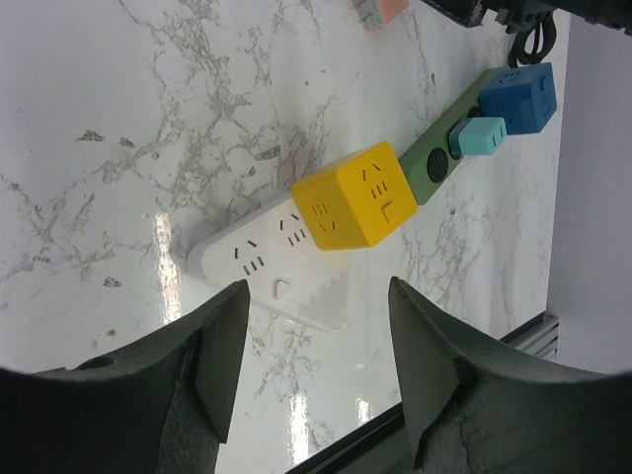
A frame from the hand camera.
Q1. Which side of the blue cube seen at [517, 97] do I nudge, right or left, so it ends up farther from the middle of the image?
A1. left

Q2. Someone ordered these by distance from the lens, farthest first: the teal plug, then the yellow cube adapter. Is that wrong or correct?
A2. correct

Q3. If you extend the line from the white power strip through the yellow cube adapter beyond the yellow cube adapter, does it keep heading right or left horizontally?
A3. right

Q4. Looking from the camera, where would a wedge on the white power strip stop it from drifting sideways into the teal plug, left or right?
A4. right

Q5. With x set to the yellow cube adapter's center column, would img[:, :x] contain the teal plug's center?
A5. no

Q6. A robot reported the teal plug as the less distant object compared with the yellow cube adapter. Was that report accurate?
A6. no

